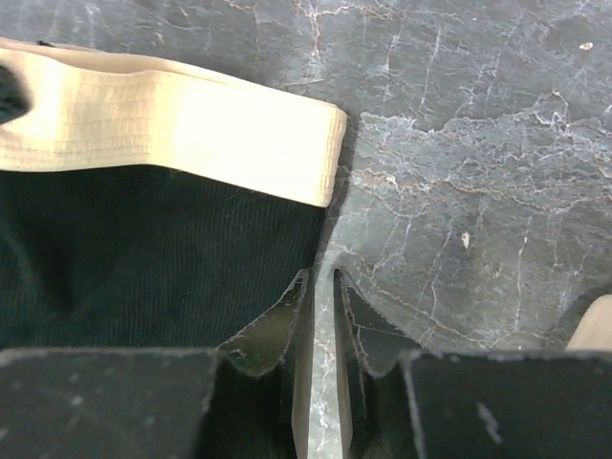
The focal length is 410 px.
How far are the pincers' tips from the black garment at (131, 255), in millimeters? 85 mm
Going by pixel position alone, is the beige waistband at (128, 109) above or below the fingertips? above
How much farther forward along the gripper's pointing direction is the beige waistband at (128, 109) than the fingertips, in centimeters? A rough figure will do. 4 cm
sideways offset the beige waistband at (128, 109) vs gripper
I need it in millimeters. 64 mm to the left
